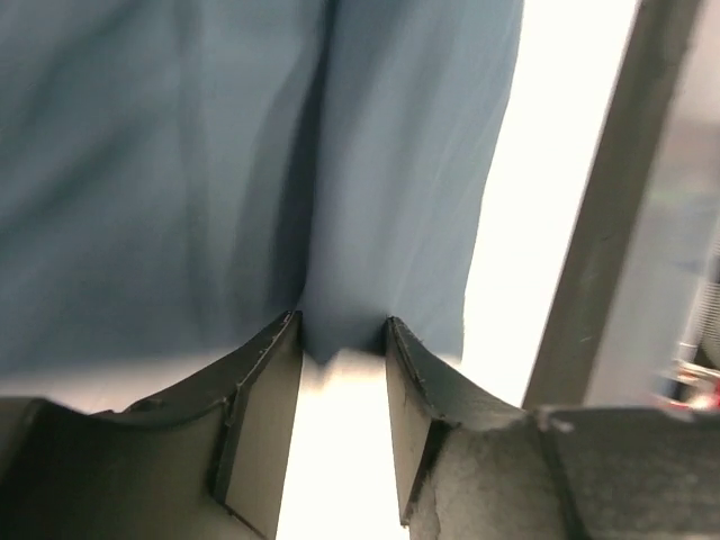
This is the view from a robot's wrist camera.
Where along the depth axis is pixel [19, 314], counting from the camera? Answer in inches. ~4.7in
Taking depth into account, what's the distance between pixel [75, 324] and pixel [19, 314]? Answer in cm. ~1.4cm
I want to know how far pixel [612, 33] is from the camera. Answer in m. ~0.304m
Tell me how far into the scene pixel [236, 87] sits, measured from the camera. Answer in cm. ~14.3cm
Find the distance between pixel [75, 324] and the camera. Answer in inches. ~5.1in
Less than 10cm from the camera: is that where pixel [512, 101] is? no
